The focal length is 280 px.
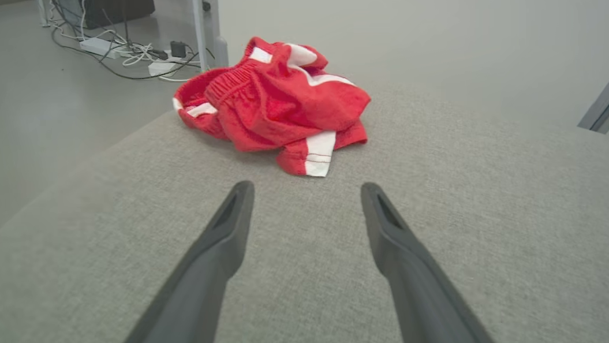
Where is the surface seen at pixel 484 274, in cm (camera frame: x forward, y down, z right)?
(16.6, 6.3, 11.0)

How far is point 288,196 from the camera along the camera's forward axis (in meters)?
0.208

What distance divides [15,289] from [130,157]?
0.383 feet

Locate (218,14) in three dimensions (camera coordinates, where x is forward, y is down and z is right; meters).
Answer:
(0.853, -0.473, -0.256)

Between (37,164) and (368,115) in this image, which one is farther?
(37,164)

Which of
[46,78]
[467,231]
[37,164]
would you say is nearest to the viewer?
[467,231]

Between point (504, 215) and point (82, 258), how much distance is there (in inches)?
11.14

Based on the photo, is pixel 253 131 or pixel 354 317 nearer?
pixel 354 317

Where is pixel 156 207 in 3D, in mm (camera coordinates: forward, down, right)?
(200, 25, -102)

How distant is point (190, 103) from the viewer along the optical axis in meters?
0.300

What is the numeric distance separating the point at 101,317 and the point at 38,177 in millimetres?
1047

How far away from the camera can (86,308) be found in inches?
5.87

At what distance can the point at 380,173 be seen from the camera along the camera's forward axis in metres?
0.231

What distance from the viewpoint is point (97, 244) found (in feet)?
0.583

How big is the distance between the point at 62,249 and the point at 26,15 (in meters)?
2.762

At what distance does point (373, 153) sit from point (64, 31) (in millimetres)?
2346

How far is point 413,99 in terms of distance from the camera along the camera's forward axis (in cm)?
36.2

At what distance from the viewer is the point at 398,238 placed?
7.6cm

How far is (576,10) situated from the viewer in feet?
1.634

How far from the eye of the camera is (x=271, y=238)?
18.1 cm

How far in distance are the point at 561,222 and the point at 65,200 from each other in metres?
0.363

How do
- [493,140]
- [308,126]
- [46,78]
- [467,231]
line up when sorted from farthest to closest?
[46,78]
[493,140]
[308,126]
[467,231]

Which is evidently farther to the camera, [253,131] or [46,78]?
[46,78]
